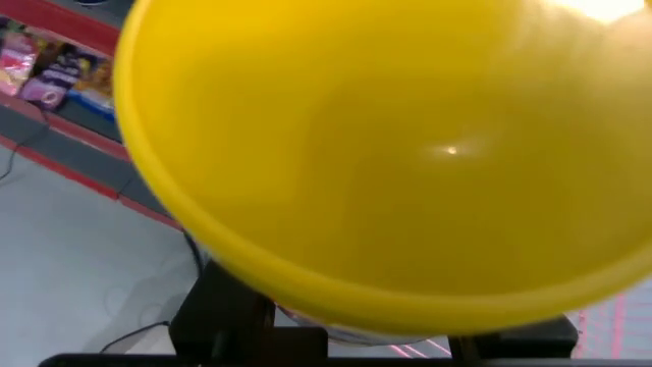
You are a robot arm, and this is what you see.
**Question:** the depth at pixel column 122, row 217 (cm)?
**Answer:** 115.5 cm

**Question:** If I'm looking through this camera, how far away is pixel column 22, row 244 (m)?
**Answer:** 1.124 m

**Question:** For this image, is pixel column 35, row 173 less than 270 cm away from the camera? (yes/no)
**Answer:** yes

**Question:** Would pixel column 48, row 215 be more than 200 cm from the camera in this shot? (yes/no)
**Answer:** no

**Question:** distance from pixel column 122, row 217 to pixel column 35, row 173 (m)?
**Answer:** 0.381 m

